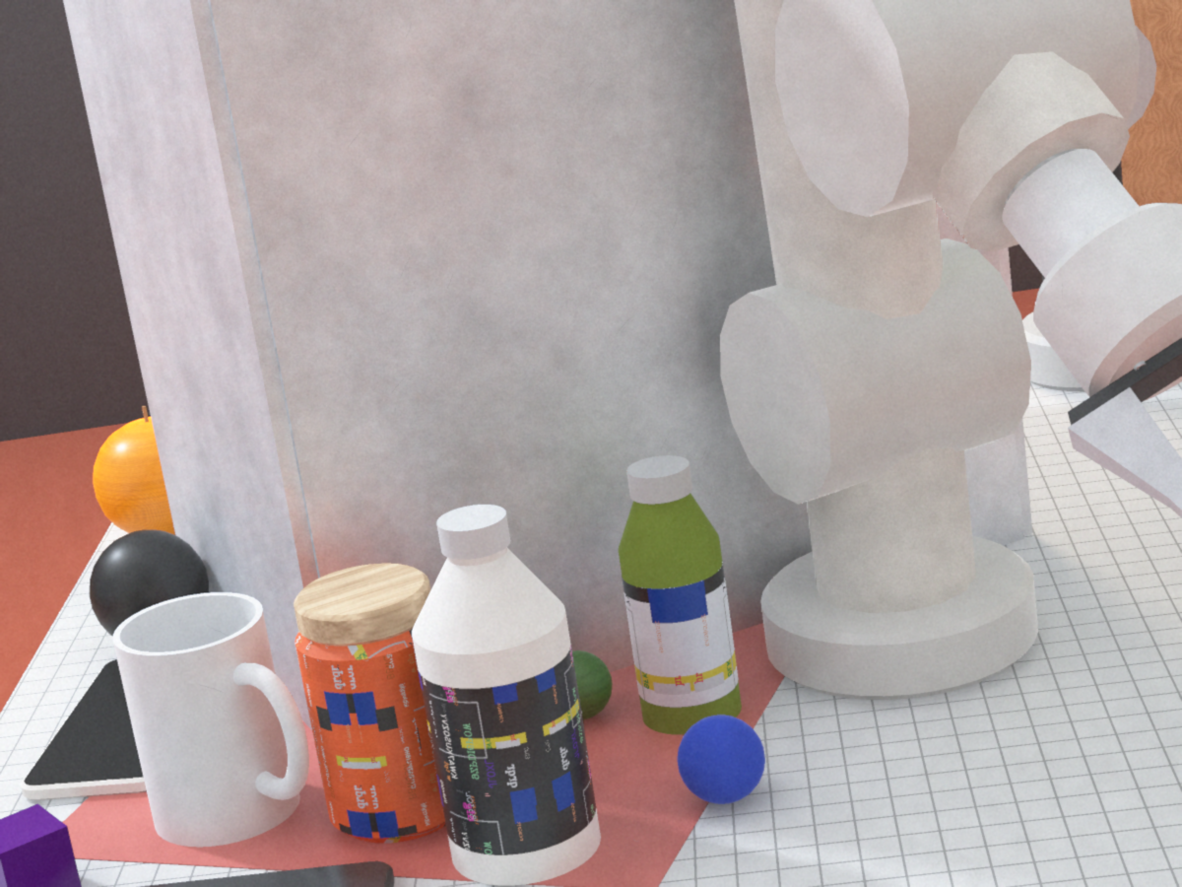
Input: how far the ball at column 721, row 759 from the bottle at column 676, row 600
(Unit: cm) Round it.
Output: ~10cm
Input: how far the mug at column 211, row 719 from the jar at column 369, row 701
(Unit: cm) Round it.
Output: ~8cm
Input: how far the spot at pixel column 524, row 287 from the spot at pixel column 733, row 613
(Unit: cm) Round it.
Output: ~22cm
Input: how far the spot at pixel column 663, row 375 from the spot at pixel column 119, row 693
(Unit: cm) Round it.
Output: ~34cm
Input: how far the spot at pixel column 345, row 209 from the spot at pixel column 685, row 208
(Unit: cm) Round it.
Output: ~18cm
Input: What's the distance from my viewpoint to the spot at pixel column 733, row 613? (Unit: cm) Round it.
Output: ~127cm
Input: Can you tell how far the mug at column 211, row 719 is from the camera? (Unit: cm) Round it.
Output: ~111cm
